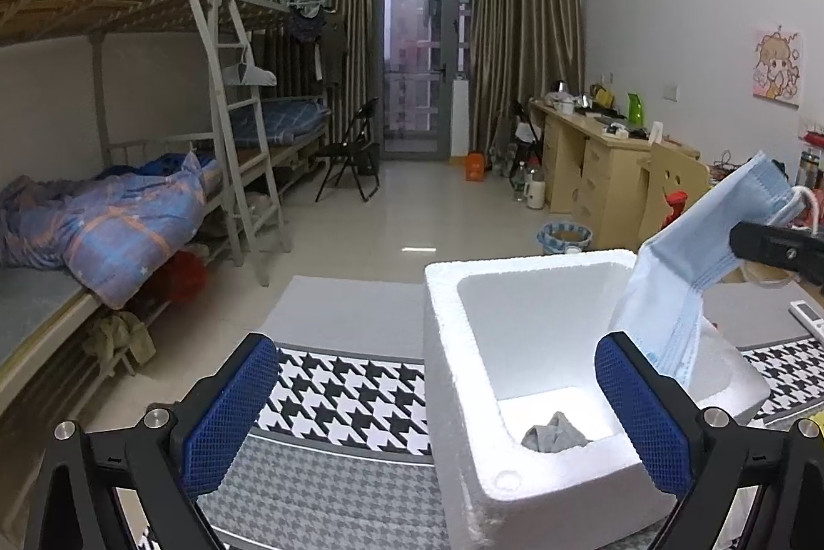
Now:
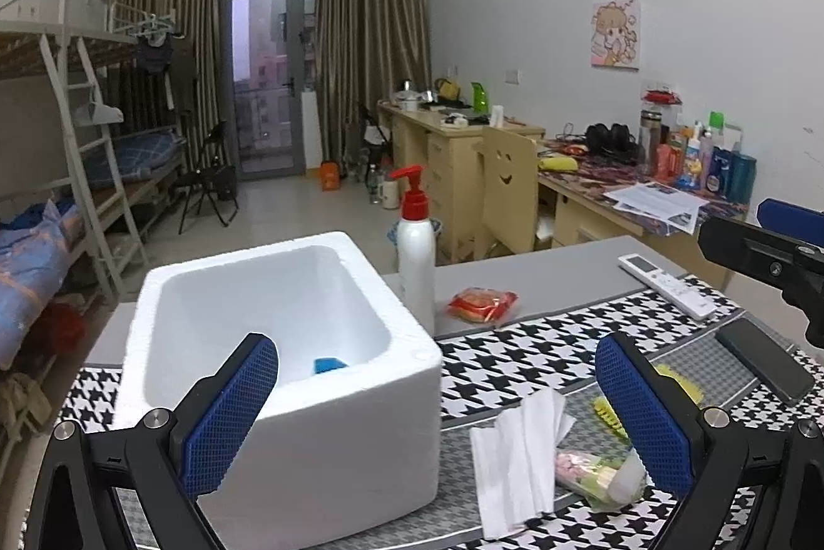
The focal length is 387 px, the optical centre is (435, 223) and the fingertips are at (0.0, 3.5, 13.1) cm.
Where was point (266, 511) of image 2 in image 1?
[543, 535]
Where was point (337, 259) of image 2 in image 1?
[626, 279]
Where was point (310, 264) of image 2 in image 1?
[599, 281]
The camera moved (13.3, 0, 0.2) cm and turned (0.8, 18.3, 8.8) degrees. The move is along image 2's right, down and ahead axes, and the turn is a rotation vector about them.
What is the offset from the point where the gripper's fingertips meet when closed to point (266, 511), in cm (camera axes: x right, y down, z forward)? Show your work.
Same point in image 1: (543, 535)
Lens distortion: too large to triangulate
Estimated depth: about 15.9 cm
Right of the camera: about -9.7 cm
Down from the camera: about 16.4 cm
Offset = (right, down, depth) - fingertips = (-9.7, 16.4, 15.9) - (0.0, 3.5, 13.1) = (-9.7, 12.9, 2.8) cm
Between the fingers? no
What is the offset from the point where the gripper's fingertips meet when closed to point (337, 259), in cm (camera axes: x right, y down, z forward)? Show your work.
Same point in image 1: (626, 279)
Lens distortion: too large to triangulate
Estimated depth: about 28.3 cm
Right of the camera = (x - centre x) * depth / focal length = (337 - 435) * 28.3 / 387 = -7.2 cm
Down from the camera = (y - centre y) * depth / focal length = (259 - 223) * 28.3 / 387 = 2.6 cm
Offset = (right, down, depth) - fingertips = (-7.2, 2.6, 28.3) - (0.0, 3.5, 13.1) = (-7.2, -0.9, 15.2) cm
Between the fingers? no
